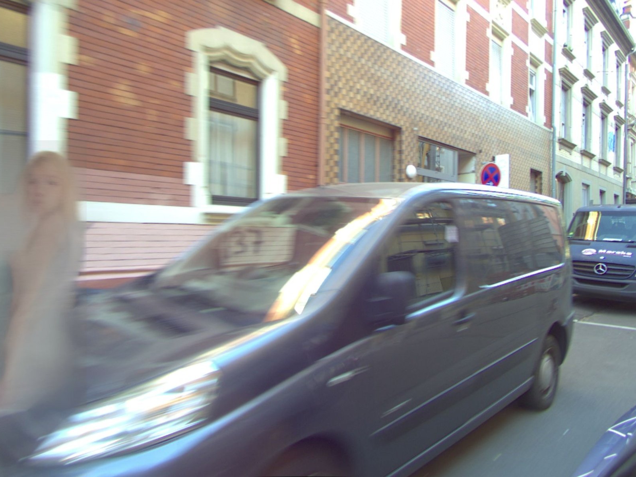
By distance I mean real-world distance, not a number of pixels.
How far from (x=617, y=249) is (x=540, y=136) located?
6873 mm

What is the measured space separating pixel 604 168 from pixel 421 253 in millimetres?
21948

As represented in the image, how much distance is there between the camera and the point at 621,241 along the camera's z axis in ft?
28.4

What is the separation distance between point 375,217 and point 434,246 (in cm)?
91

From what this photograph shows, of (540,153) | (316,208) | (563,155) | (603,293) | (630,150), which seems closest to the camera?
(316,208)

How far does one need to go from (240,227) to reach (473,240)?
1567 mm

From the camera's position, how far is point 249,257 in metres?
2.22

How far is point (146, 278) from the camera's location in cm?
271

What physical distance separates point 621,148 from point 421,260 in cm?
2613

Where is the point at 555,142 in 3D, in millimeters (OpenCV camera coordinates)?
(8878, -3455, 15058)

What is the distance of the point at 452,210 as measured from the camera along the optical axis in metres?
2.59

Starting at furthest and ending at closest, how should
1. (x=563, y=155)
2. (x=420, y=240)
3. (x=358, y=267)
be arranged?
(x=563, y=155)
(x=358, y=267)
(x=420, y=240)

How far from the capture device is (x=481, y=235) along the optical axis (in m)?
2.69

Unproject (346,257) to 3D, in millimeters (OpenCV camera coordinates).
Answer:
(243, 154, 3390)

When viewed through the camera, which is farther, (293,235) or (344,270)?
(344,270)

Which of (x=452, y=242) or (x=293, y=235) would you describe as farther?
(x=452, y=242)

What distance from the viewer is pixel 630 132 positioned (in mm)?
23176

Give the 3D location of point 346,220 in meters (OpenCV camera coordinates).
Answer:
(0.15, -0.09, 2.13)

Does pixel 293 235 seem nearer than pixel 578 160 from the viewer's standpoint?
Yes

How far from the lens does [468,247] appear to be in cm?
256

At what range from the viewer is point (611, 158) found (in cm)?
2025

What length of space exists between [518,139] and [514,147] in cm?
55

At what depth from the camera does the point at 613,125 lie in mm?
21008
